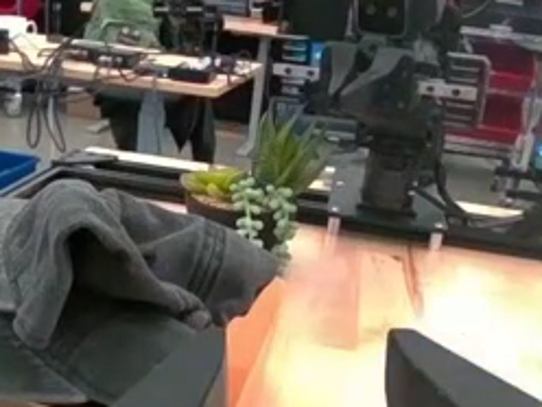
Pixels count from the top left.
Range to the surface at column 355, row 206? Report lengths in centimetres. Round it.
Around 78 centimetres.
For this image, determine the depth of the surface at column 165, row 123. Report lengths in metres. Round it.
It's 2.60 metres away.
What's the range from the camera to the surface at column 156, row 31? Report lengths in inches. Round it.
It's 113 inches away.
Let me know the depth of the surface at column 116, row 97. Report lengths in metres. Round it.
Looks like 2.69 metres.
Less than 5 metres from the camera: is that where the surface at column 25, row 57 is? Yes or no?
Yes
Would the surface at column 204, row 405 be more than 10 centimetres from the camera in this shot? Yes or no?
No
